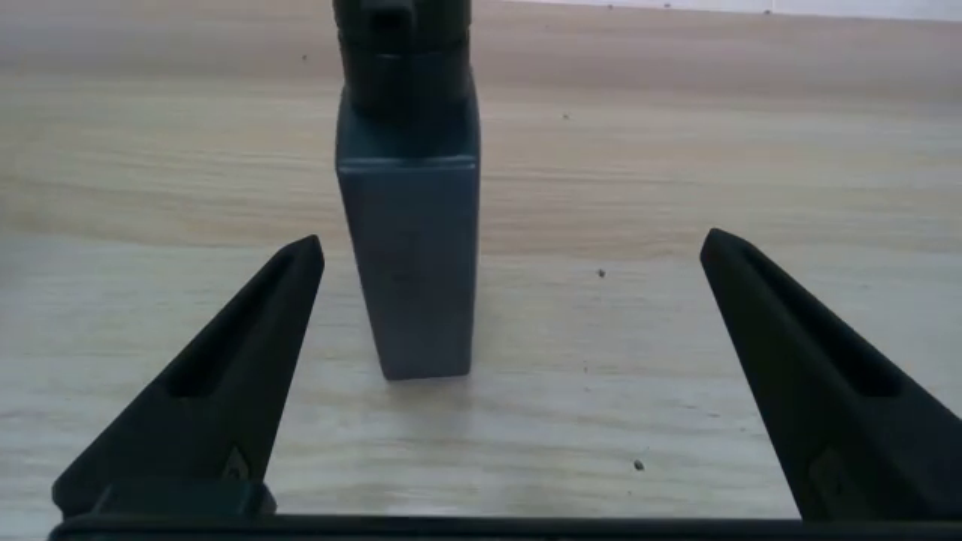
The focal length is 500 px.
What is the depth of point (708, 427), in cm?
19.1
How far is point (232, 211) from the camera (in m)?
0.255
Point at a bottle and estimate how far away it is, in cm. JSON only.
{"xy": [406, 226], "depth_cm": 12.8}
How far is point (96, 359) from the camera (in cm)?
19.5
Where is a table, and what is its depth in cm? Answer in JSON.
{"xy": [632, 374], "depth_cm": 20.4}
